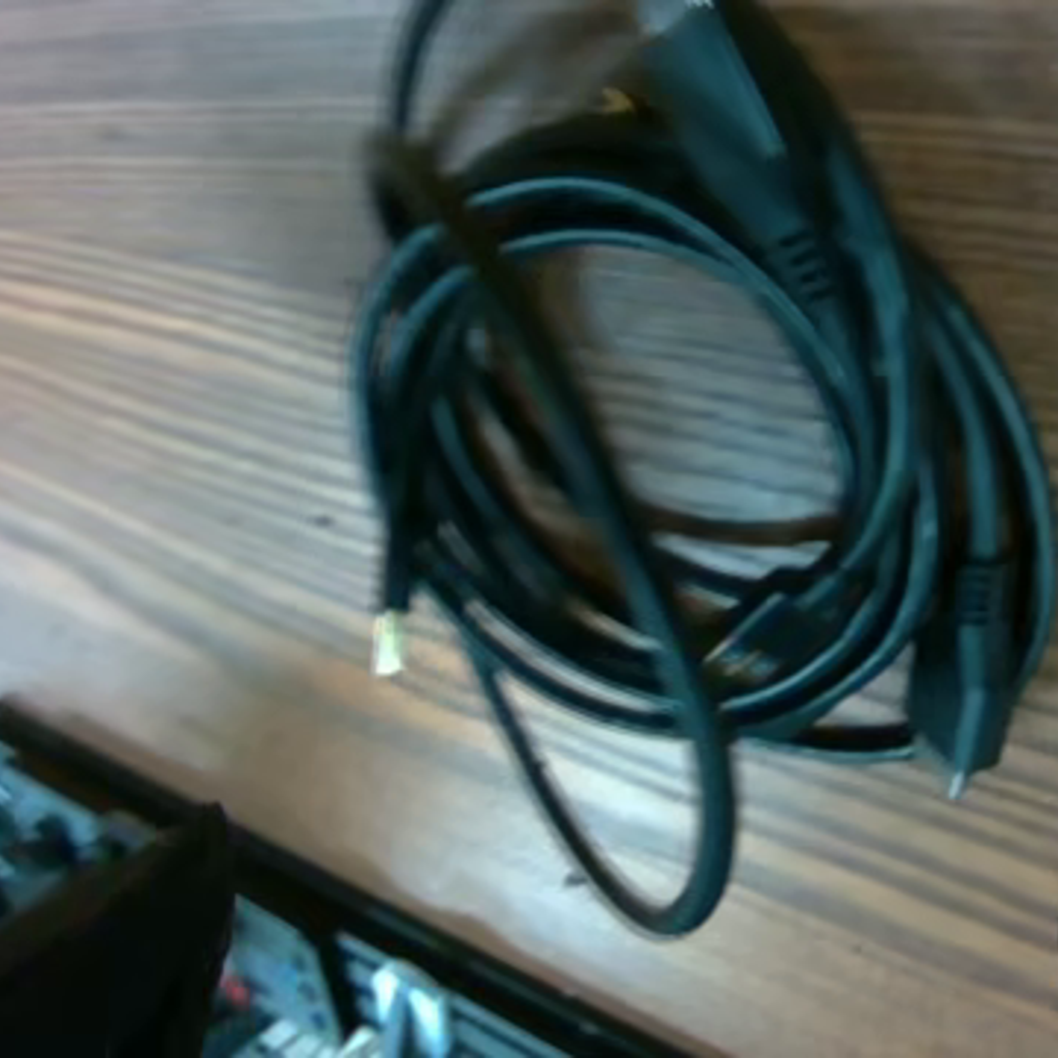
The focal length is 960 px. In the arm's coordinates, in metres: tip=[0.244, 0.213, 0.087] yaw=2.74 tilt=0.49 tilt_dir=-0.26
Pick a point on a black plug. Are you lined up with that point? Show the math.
Black plug: pixel (962, 645)
Spot straight below the gripper: (747, 750)
Offset right in the image ≈ 0.015 m
Offset up in the image ≈ -0.019 m (measured in the arm's xy plane; from this camera angle, the point appears above the landing spot)
Image right, in the arm's axes = (cos(yaw), sin(yaw)) = (cos(2.74), sin(2.74)) = (-0.920, 0.391)
Image up, in the arm's axes = (-sin(yaw), cos(yaw)) = (-0.391, -0.920)
Move = offset right × image right + offset up × image up = 0.015 × (-0.920, 0.391) + (-0.019) × (-0.391, -0.920) = (-0.006, 0.023) m
New position = tip + move = (0.244, 0.213) + (-0.006, 0.023) = (0.238, 0.236) m
Length of the move = √((-0.006)² + 0.023²) = 0.024 m
Lined up (within 0.02 m)? 0.024 ≥ 0.02, so no
